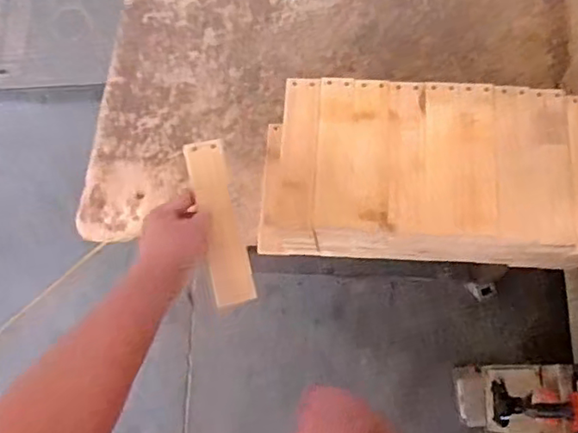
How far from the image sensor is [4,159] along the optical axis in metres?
1.81

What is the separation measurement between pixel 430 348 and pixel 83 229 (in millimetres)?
814

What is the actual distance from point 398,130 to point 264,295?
82.3cm

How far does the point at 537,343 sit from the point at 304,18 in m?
0.88

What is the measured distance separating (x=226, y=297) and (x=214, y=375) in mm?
875

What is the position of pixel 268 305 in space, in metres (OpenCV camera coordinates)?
(-0.042, 0.207, 1.415)

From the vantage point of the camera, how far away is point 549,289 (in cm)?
127.5

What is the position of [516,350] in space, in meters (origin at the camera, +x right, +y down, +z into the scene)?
(0.507, 0.297, 1.268)

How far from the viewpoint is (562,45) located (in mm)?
800

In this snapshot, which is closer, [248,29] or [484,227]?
[484,227]

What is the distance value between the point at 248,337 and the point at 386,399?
355mm

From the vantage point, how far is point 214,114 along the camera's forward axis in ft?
2.84

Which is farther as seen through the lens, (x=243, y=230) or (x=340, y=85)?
(x=243, y=230)

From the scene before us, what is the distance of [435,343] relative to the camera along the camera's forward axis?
131.6 cm

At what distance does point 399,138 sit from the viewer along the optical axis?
0.66 m

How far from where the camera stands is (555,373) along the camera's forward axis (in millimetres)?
929

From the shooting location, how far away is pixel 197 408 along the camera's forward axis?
145.0 cm

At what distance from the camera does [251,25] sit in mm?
899

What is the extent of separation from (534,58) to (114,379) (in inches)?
27.05

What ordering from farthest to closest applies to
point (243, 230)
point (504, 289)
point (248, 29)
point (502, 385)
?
point (504, 289) → point (502, 385) → point (248, 29) → point (243, 230)

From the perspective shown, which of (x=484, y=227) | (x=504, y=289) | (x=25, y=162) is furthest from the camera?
(x=25, y=162)

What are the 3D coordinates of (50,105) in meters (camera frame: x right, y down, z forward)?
(-0.713, -0.342, 1.847)

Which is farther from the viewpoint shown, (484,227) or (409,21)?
(409,21)
